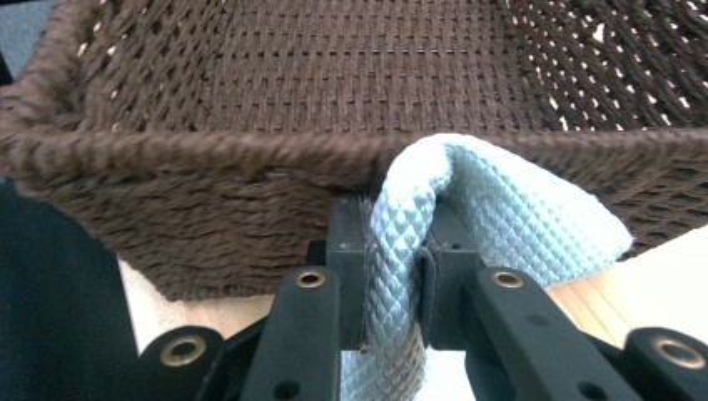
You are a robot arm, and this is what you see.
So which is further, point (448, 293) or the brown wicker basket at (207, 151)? brown wicker basket at (207, 151)
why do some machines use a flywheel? A flywheel stores rotational energy and helps keep the machine's speed steady.
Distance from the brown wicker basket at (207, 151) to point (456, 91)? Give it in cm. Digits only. 22.4
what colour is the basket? Dark brown
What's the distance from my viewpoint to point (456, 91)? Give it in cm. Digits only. 27.7
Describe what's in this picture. A black two-fingered gripper is holding a pale blue textured cloth at the edge of a brown woven basket on a light surface.
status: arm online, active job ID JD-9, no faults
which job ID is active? JD-9
